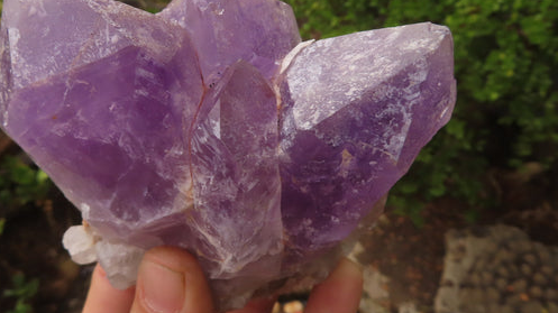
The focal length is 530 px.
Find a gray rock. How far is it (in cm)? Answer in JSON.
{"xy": [509, 282], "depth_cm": 86.3}
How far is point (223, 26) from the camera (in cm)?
39.0
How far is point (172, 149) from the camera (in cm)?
36.4
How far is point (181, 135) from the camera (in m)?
0.365
